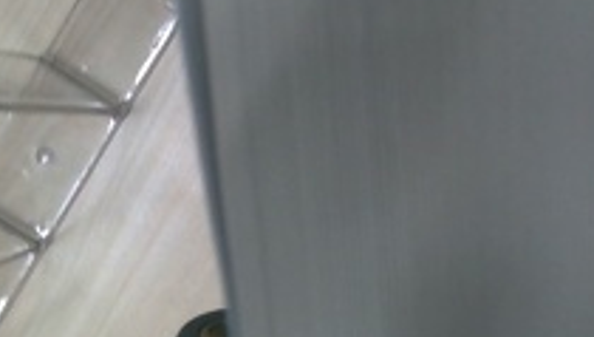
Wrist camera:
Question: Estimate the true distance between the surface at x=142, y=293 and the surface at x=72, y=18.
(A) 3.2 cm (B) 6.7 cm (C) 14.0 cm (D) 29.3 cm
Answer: (C)

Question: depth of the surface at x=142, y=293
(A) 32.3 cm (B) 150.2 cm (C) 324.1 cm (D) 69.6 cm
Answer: (A)

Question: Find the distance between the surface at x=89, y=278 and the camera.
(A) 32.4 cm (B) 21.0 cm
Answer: (A)

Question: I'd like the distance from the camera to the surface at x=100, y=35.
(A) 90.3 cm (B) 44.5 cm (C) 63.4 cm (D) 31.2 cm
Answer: (D)

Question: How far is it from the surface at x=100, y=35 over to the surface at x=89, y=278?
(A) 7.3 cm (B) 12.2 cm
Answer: (B)

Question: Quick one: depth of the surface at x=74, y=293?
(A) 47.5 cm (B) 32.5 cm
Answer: (B)

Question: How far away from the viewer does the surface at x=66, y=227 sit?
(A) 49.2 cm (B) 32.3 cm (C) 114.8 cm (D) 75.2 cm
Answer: (B)

